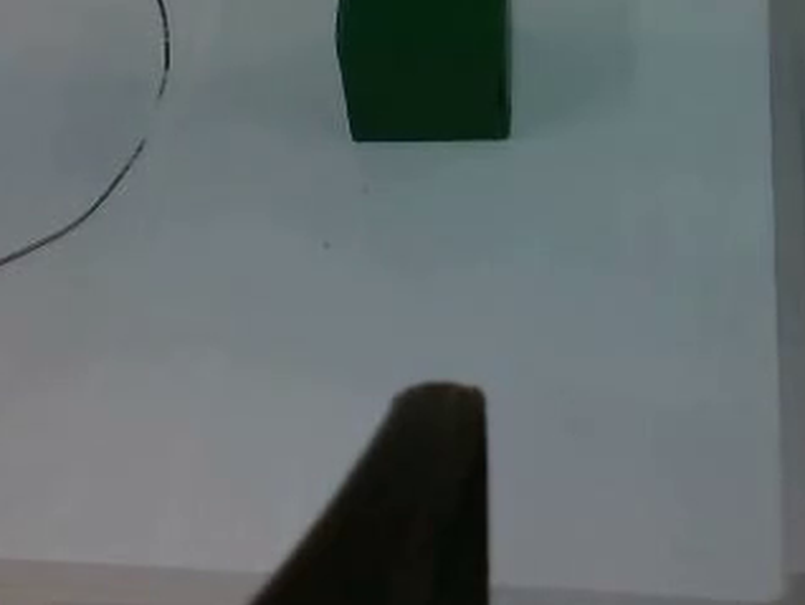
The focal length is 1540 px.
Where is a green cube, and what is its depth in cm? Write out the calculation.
Position in the image: (421, 21)
Edge pixels: (337, 29), (510, 29)
Size in pixels = 510 - 337 = 173 px
Physical size ≈ 4.9 cm
Distance = focal length × physical size / size in pixels = 1540 × 4.9 / 173 = 43.6 cm
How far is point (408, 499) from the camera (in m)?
0.097
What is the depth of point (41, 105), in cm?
48.8
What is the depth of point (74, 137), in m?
0.478
